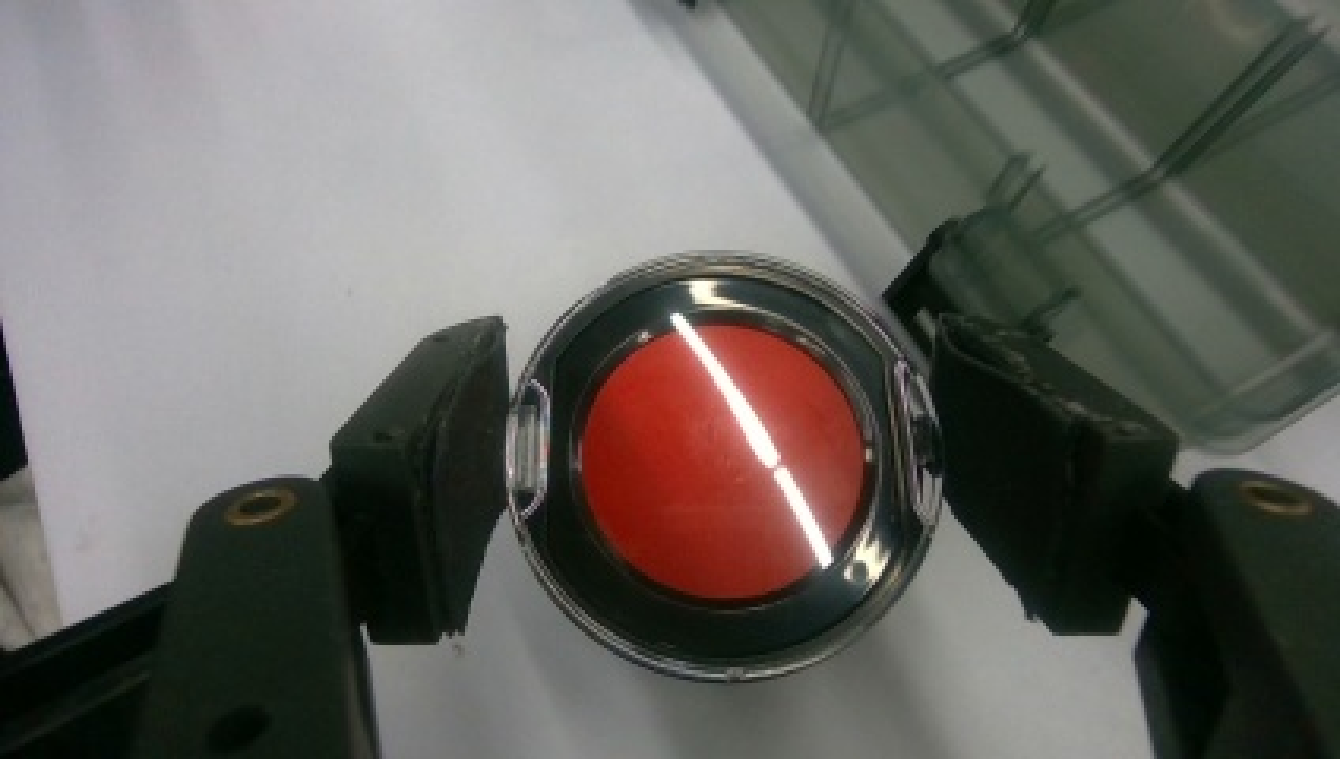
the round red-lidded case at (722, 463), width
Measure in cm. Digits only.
5.5
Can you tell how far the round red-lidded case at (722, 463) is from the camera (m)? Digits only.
0.088
